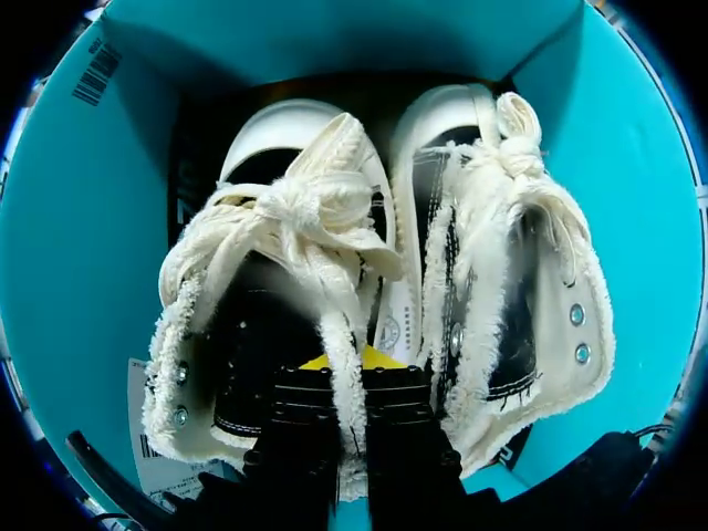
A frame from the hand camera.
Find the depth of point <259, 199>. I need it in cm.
About 6.7 centimeters
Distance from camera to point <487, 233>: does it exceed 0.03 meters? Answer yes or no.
Yes
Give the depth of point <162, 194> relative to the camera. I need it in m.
About 0.098 meters
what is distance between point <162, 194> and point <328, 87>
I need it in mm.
About 137 millimeters
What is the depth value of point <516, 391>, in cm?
About 6.3 centimeters
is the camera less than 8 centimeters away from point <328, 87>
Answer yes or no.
No
